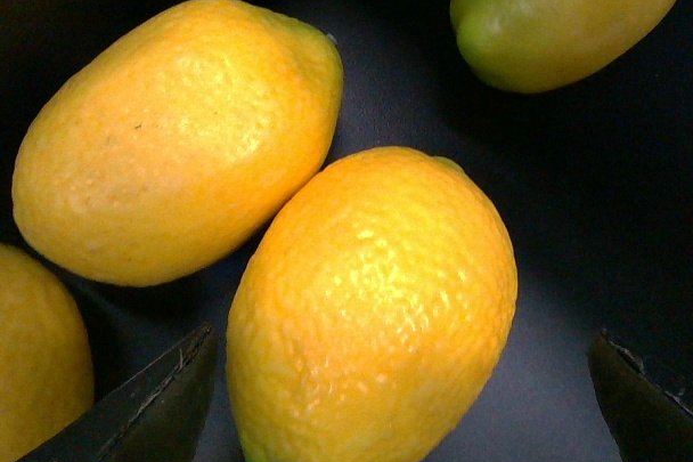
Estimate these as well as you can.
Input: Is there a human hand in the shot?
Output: No, none visible.
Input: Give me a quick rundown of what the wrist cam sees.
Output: Several yellow-orange, lemon-like fruits sit on a dark surface, with two of them close together and another cut off at the left edge. A smooth greenish fruit or vegetable is partly visible at the top right. Dark gripper fingers poke in at the lower left and lower right.
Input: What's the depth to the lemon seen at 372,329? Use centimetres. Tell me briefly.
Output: Close to 8.2 cm.
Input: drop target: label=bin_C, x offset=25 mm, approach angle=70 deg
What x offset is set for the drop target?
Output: The x offset for the drop target is 25 mm.
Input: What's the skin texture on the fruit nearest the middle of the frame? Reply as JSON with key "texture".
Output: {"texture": "bumpy and dimpled, with a glossy shine"}
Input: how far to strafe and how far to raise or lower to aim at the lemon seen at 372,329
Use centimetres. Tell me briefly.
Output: The offset is 0.7 cm to the left and 1.5 cm up.
